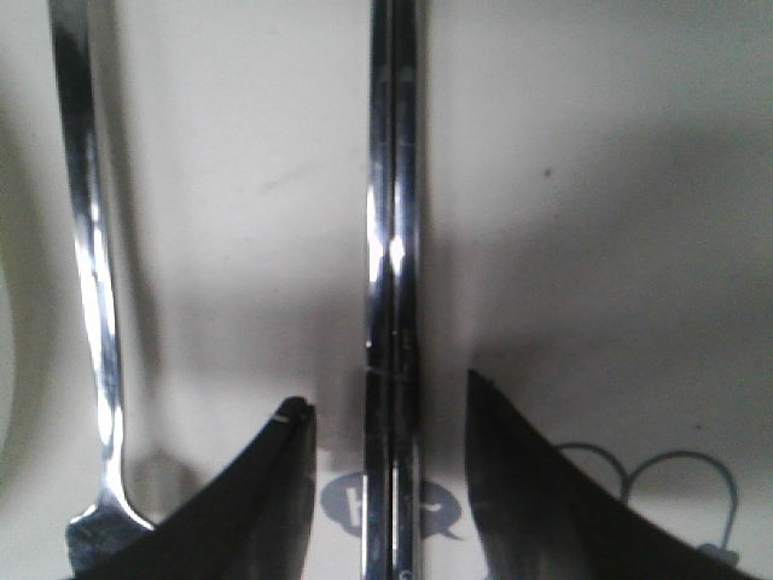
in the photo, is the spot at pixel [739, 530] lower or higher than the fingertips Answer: The spot at pixel [739, 530] is lower in the photo.
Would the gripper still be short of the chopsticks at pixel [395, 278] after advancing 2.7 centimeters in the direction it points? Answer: No.
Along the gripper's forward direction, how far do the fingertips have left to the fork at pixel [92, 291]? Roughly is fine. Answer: The fork at pixel [92, 291] is 2 centimeters ahead.
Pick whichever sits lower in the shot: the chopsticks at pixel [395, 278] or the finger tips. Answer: The finger tips are lower in the shot.
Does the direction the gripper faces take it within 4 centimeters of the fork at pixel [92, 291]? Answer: No.
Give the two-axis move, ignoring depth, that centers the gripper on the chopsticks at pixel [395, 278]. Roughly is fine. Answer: Shift 0 centimeters left and 3 centimeters up.
